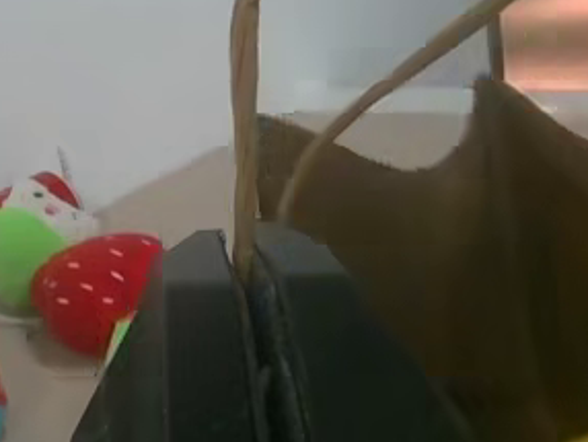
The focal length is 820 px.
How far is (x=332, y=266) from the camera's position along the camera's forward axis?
79 millimetres

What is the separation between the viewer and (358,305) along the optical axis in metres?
0.073

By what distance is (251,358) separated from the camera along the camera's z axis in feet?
0.225

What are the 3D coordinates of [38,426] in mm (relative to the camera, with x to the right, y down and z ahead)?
(-126, 102, 387)

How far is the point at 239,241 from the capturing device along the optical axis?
0.090 m

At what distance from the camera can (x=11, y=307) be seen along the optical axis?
1.579 feet

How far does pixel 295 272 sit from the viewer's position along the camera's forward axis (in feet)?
0.251

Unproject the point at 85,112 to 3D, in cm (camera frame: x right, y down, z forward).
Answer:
(-17.2, -9.1, 65.4)

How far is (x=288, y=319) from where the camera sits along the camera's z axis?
0.070 meters

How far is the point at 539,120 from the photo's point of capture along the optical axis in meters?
0.182

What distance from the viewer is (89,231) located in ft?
1.709
